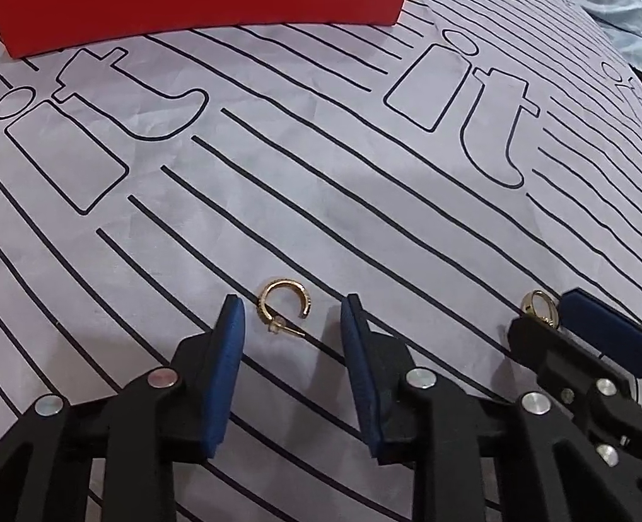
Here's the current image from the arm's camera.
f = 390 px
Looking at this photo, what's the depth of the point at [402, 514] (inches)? Approximately 4.4 inches.
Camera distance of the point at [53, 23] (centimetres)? Approximately 14.0 centimetres.
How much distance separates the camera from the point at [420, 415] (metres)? Approximately 0.076 metres.
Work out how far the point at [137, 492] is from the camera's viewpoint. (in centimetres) Approximately 5.0 centimetres.
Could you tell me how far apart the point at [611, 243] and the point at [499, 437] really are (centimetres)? Approximately 15.7 centimetres.
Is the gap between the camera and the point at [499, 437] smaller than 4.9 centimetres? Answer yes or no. No.
